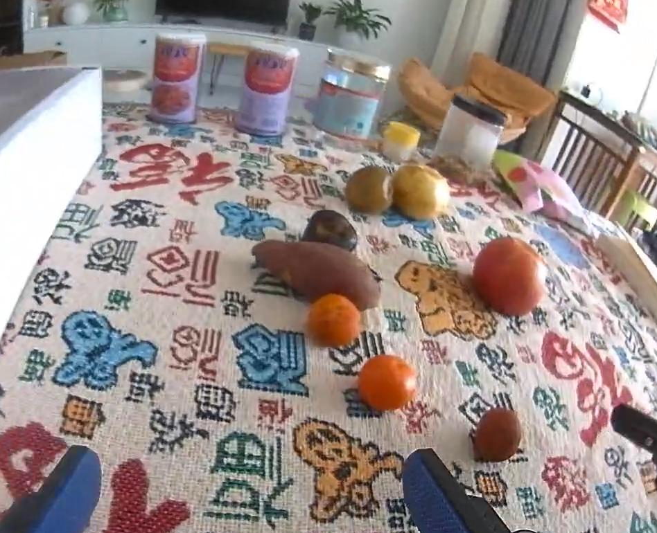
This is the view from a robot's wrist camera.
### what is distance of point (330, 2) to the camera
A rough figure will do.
I'd say 246 cm.

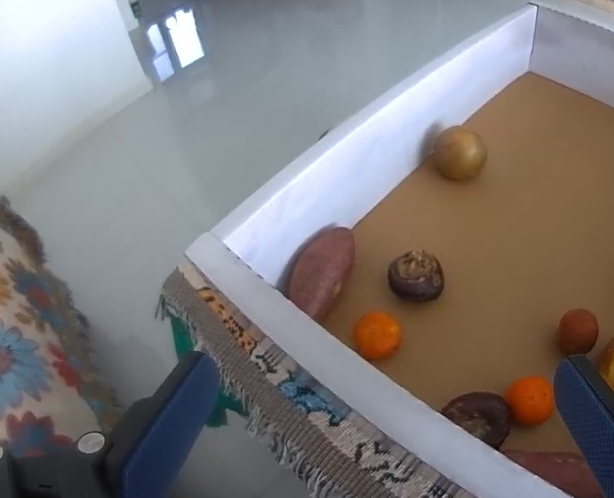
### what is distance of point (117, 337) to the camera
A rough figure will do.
I'd say 99 cm.

